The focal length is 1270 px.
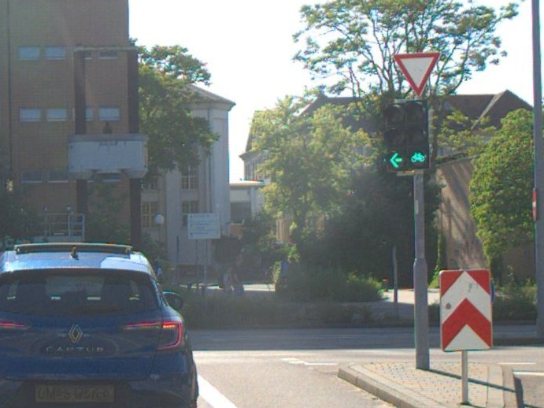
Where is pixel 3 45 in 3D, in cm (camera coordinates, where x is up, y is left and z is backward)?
(936, 1644, -7713)

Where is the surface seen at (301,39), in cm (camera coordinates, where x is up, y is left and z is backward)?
(843, -153, -6981)

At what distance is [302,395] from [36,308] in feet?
20.0

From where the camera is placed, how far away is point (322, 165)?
249ft

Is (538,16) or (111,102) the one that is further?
(111,102)

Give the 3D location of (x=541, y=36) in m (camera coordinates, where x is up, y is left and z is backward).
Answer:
(3.06, -5.11, -25.52)

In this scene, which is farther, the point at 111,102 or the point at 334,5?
the point at 111,102

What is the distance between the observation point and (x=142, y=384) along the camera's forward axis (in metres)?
8.37

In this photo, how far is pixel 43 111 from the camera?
77387 millimetres

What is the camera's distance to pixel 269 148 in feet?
258

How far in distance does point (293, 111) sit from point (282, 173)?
575 cm

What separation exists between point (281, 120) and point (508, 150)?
107 feet

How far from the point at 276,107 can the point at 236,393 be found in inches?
2591

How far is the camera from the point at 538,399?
13.5 meters

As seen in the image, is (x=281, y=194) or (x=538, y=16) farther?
(x=281, y=194)

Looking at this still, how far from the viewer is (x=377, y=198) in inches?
1536

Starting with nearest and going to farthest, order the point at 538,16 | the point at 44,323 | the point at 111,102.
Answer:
1. the point at 44,323
2. the point at 538,16
3. the point at 111,102

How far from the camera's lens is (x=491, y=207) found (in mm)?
46573

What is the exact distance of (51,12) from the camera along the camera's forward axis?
77.8 meters

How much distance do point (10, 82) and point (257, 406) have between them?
218 ft

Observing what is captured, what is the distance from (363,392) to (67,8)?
218 ft

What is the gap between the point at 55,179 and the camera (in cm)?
7742

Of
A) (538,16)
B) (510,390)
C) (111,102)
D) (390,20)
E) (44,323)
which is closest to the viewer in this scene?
(44,323)
